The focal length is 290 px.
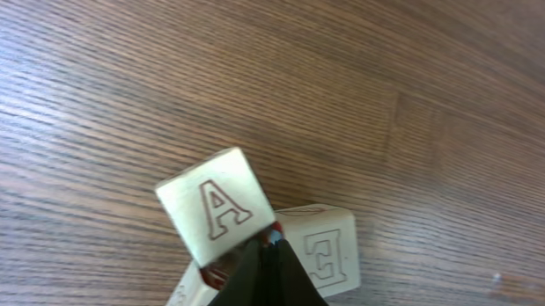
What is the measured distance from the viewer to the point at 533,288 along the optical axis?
0.633ft

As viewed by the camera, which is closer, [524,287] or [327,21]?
[327,21]

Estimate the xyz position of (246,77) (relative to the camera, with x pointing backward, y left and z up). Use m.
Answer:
(-0.130, 0.012, 0.034)

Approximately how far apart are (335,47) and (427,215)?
0.108m

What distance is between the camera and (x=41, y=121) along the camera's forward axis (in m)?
0.102

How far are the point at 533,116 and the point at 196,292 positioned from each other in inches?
9.88

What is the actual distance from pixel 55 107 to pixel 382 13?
165 mm

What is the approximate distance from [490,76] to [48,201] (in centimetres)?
25.3

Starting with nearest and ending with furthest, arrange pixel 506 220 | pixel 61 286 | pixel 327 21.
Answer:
pixel 61 286 → pixel 327 21 → pixel 506 220

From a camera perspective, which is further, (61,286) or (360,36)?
(360,36)

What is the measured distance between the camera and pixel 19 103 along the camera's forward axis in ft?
0.330

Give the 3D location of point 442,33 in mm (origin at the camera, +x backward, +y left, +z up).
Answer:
(-176, -106, 74)

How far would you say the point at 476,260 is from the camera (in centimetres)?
17.6

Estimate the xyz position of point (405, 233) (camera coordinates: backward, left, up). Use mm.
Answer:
(-157, -74, -45)

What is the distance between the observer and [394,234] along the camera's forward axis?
0.508 ft

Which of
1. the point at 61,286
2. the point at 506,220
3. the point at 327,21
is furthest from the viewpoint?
the point at 506,220

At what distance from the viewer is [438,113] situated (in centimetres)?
17.1

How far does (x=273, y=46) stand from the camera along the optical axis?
136 millimetres

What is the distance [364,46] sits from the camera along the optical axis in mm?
155

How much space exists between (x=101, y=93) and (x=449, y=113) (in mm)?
186

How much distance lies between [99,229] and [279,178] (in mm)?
76

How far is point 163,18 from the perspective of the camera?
0.119 meters

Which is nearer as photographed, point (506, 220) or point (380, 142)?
point (380, 142)
